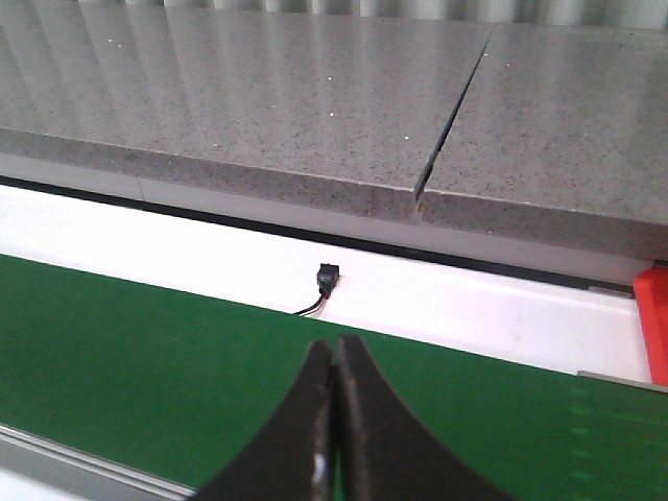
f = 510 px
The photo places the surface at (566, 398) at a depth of 33.7cm.
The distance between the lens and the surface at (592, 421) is 32.3cm.
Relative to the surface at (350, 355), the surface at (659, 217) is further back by 34.2cm.
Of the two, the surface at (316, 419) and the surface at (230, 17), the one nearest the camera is the surface at (316, 419).
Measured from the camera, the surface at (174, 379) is 36.6cm away.
